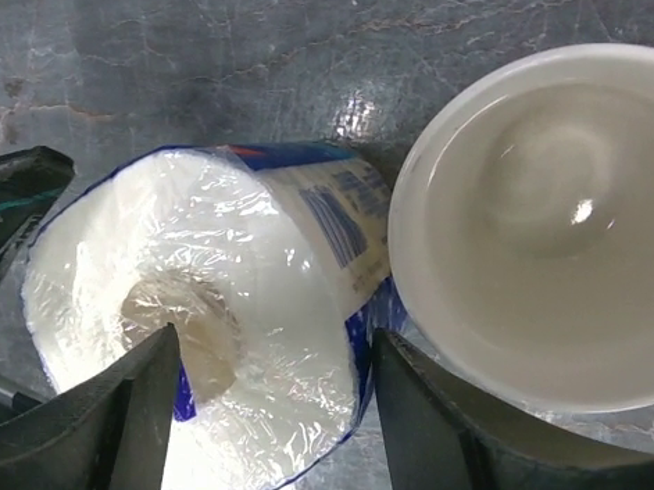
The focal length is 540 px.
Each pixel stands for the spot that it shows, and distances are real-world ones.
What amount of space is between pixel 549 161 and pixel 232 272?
0.134 m

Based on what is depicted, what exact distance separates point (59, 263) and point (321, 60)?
5.45 inches

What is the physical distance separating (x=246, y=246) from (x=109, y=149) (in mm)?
175

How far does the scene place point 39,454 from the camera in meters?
0.066

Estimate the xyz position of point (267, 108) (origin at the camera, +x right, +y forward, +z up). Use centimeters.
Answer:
(-2.7, 24.6, 6.1)

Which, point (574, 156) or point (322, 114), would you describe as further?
point (322, 114)

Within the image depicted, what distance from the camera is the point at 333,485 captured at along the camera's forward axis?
27.3 centimetres

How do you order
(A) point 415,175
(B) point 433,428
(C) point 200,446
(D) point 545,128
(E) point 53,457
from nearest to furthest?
(E) point 53,457 → (B) point 433,428 → (A) point 415,175 → (C) point 200,446 → (D) point 545,128

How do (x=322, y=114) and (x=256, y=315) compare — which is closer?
(x=256, y=315)

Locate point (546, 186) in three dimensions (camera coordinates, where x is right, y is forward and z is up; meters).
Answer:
(0.082, 0.213, 0.022)

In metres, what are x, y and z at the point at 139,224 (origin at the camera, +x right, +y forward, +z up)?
(-0.051, 0.146, 0.006)

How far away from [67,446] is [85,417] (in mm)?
13

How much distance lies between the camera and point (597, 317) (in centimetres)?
15.7

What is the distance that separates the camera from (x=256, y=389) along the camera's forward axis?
0.477ft

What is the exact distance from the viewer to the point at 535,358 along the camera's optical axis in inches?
5.62

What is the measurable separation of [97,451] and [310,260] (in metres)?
0.066

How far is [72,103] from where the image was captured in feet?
0.914

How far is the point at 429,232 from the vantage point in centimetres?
14.2

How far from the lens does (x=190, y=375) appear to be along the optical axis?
0.495 ft

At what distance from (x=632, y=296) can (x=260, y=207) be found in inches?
4.22

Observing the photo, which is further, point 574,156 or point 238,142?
point 238,142

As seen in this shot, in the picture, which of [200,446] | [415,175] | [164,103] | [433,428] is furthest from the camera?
[164,103]

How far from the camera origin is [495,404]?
0.310ft
